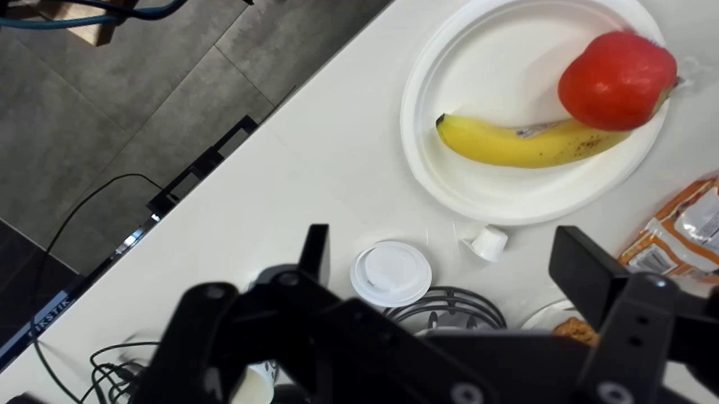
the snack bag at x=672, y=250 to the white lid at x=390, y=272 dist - 28.2 centimeters
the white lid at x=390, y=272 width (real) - 9.3 centimeters
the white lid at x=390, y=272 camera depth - 48.4 centimeters
